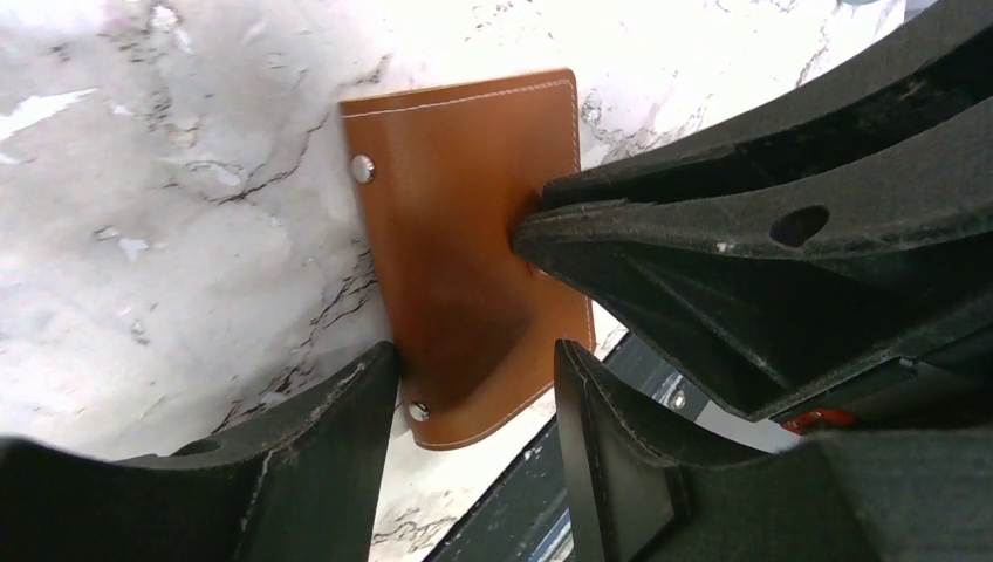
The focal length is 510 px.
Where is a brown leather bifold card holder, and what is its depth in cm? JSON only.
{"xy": [460, 146], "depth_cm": 13.3}
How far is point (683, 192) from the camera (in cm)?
12.5
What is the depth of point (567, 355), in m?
0.127
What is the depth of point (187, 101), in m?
0.101
